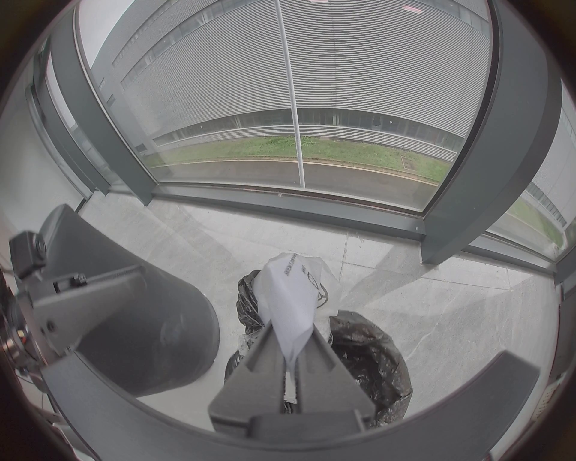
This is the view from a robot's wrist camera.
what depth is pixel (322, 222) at 520mm.
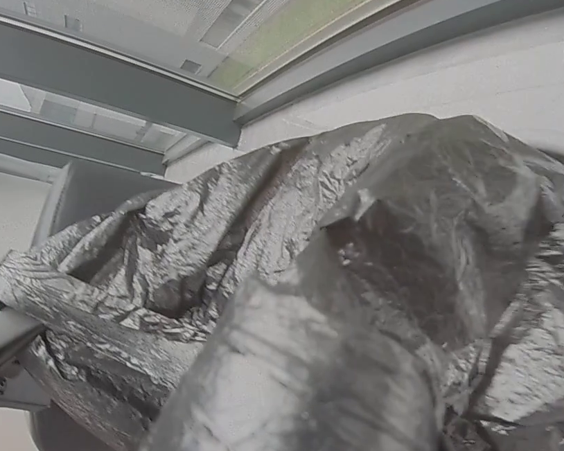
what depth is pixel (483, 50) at 439mm.
